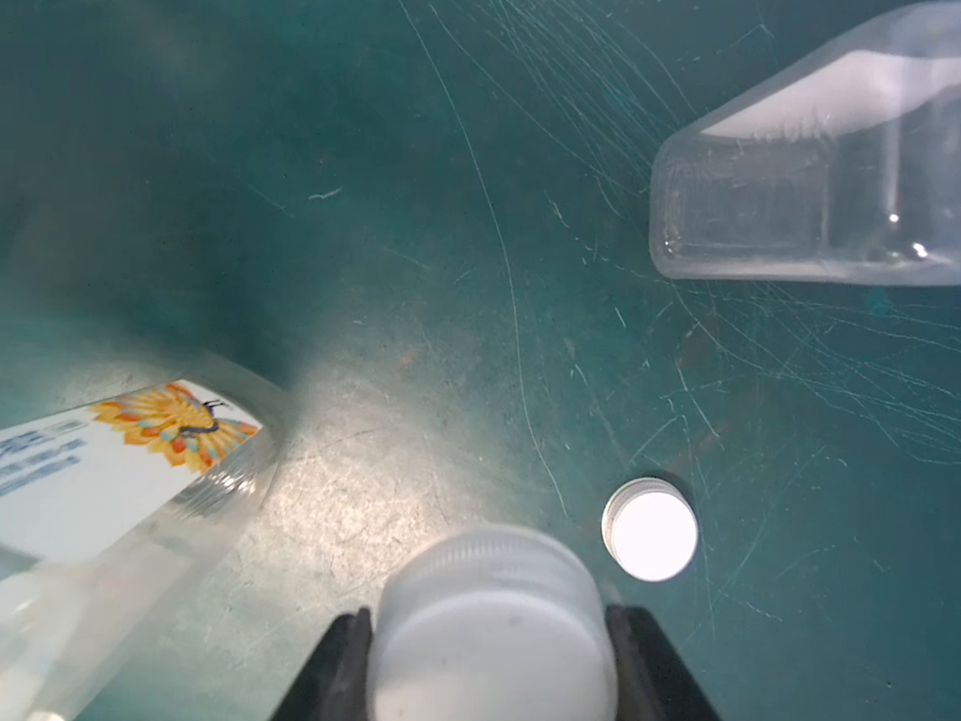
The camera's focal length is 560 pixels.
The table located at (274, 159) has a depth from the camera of twenty-four centimetres.
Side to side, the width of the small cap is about five centimetres.
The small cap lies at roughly twenty-five centimetres from the camera.
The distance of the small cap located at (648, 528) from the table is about twenty-two centimetres.
